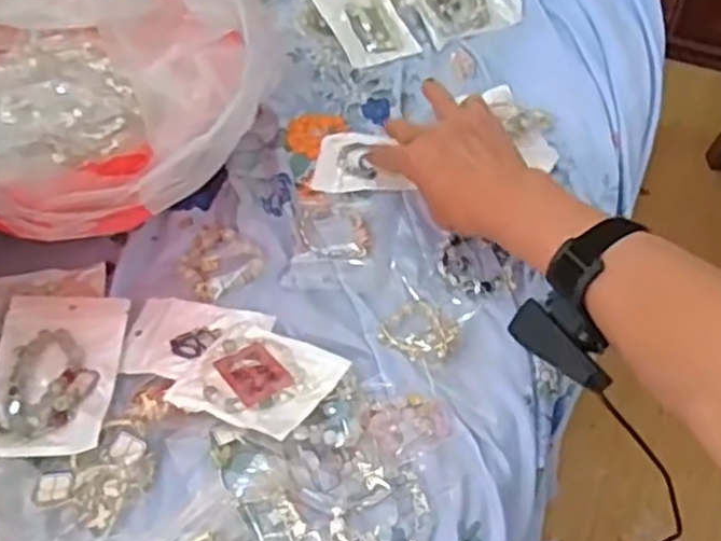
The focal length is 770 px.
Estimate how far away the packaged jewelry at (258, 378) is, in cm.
51.5
